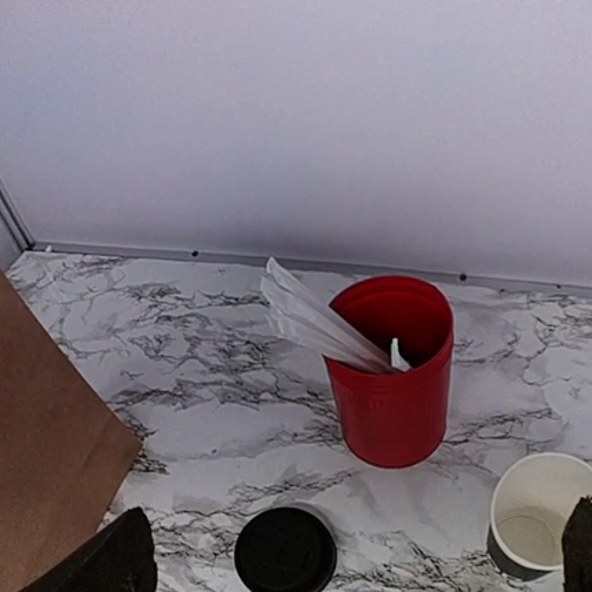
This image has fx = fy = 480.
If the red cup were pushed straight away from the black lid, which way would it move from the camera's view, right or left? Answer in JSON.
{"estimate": "right"}
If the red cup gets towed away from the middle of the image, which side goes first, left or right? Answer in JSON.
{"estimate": "right"}
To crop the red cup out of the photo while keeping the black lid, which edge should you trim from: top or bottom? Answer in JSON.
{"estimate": "top"}
